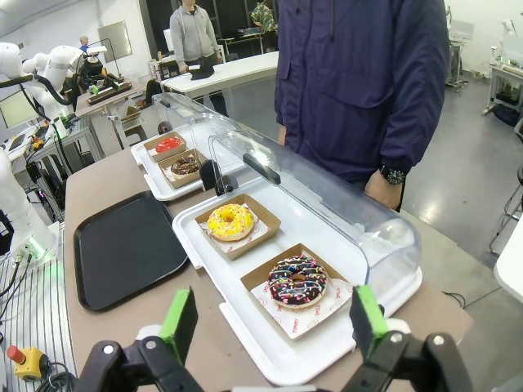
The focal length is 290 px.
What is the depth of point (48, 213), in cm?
205.2
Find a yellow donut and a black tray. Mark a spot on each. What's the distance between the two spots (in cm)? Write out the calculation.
Yellow donut: pixel (231, 222), depth ~ 58.5 cm
Black tray: pixel (127, 247), depth ~ 62.4 cm
Offset across the image ~ 25.5 cm
Depth offset = 62.4 - 58.5 = 3.9 cm
Total distance = sqrt(offset across the image**2 + depth offset**2) = sqrt(25.5**2 + 3.9**2) = 25.8 cm
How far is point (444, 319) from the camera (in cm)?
37.6
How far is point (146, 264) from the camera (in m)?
0.574
